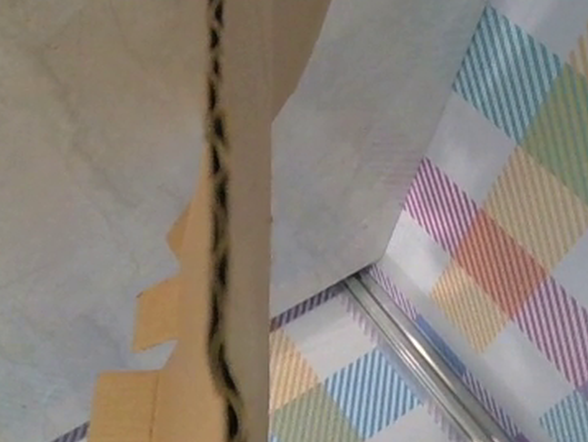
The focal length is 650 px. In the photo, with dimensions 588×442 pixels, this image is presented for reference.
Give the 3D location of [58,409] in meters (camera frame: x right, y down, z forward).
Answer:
(-0.225, 0.180, 0.593)

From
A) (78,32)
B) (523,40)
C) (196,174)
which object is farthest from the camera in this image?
(523,40)

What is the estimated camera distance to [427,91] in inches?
22.33

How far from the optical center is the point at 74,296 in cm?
47.1

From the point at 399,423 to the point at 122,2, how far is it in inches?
24.52

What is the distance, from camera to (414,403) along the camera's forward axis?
31.39 inches

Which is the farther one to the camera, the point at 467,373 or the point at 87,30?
the point at 467,373

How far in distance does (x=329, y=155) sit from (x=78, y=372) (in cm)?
29.2

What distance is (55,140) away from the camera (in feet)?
1.14

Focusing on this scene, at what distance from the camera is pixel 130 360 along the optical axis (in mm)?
609

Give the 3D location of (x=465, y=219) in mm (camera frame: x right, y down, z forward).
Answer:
(171, -1, 658)

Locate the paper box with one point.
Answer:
(248, 104)

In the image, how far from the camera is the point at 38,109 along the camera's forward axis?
32.6cm

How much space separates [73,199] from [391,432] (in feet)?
1.73

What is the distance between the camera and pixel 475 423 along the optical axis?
0.76 meters

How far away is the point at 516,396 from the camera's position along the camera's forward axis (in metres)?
0.71

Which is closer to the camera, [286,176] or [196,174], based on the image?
[196,174]

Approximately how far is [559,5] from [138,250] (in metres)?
0.35
